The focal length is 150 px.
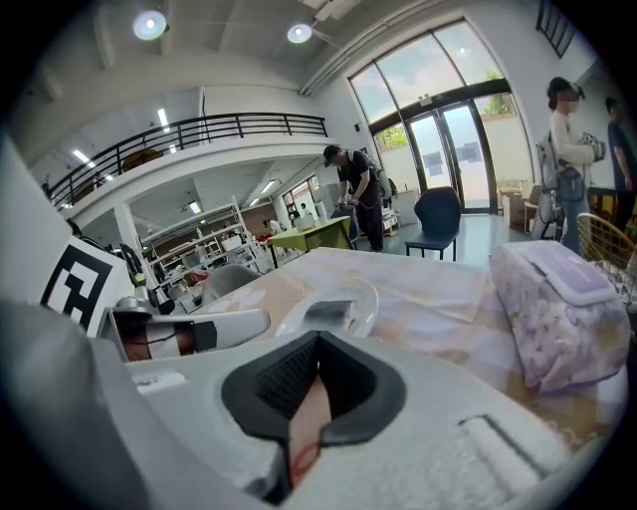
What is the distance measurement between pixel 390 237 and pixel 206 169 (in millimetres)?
3761

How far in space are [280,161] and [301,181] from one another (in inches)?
52.43

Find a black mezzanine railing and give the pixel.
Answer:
[190, 129]

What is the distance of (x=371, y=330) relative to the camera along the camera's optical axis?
163 mm

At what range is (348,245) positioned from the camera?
5.621 feet

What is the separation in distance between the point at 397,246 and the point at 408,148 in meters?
2.592

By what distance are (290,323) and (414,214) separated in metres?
3.748

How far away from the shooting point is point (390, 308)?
18.4 cm

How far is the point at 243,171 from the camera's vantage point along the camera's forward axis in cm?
316.0

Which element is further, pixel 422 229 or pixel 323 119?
pixel 323 119

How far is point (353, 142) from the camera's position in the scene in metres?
3.480

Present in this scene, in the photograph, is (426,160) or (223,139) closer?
(223,139)

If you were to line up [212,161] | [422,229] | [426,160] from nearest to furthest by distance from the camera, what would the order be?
[422,229]
[212,161]
[426,160]

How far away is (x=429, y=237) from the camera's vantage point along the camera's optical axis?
114.3 centimetres

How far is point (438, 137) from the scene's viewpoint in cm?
227.5

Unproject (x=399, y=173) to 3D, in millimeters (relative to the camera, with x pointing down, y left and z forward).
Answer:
(-2079, -2028, 3318)

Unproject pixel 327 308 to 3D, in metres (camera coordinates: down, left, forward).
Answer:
(0.075, -0.011, 0.204)

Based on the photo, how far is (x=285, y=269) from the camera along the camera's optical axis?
458mm
